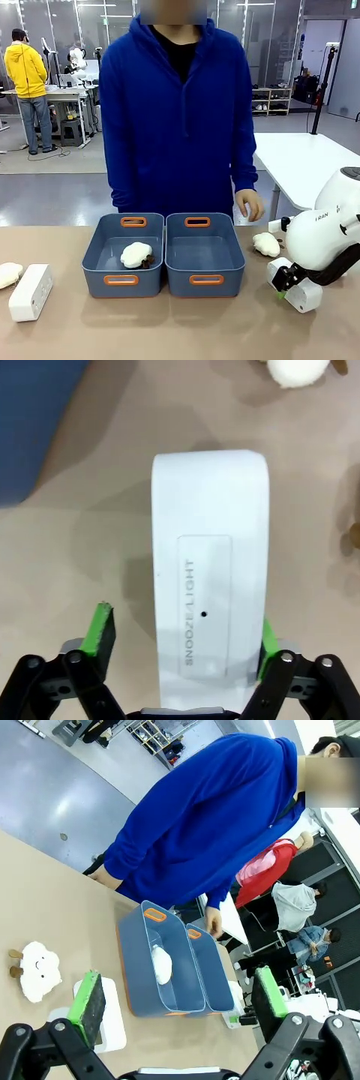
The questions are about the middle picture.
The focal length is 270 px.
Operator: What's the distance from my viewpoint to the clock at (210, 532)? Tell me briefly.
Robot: 10.6 centimetres from the camera.
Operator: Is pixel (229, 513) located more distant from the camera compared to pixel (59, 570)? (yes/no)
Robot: No
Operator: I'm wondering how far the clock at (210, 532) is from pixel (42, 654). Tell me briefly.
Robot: 17.2 centimetres or so.
